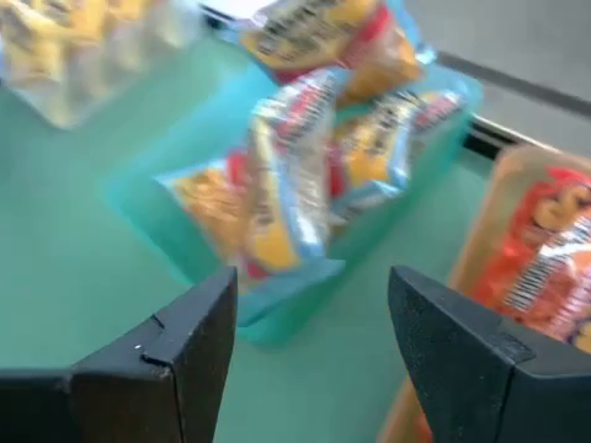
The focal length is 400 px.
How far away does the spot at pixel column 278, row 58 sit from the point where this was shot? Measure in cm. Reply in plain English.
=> It's about 33 cm away.
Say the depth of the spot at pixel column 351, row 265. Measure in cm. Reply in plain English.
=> The camera is 29 cm from the spot at pixel column 351, row 265.
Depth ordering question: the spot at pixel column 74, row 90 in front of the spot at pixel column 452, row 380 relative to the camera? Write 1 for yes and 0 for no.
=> 0
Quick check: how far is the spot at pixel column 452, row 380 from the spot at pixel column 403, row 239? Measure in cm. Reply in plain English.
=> Best guess: 24 cm.
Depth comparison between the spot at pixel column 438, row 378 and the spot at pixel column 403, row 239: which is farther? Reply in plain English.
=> I'd go with the spot at pixel column 403, row 239.
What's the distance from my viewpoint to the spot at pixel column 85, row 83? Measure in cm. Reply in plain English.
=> It's 47 cm away.
